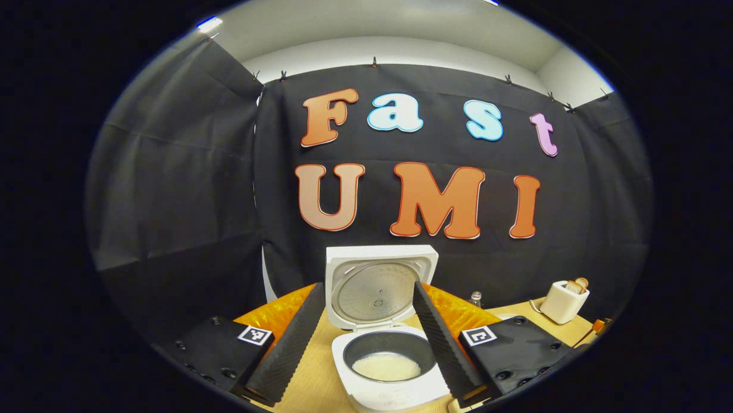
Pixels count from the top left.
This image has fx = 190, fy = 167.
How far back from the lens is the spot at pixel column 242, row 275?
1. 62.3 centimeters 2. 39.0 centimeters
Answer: 1. 62.3 centimeters
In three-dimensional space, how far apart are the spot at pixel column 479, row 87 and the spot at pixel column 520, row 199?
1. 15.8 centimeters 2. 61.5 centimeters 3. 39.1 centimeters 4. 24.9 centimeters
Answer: 2. 61.5 centimeters
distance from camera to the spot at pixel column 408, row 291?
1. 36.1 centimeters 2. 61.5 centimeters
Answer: 1. 36.1 centimeters
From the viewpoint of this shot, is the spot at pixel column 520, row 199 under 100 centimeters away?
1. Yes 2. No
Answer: 1. Yes
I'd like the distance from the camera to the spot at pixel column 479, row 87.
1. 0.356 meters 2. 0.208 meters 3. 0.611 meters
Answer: 3. 0.611 meters
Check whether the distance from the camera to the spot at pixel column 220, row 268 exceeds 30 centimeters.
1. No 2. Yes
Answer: 2. Yes
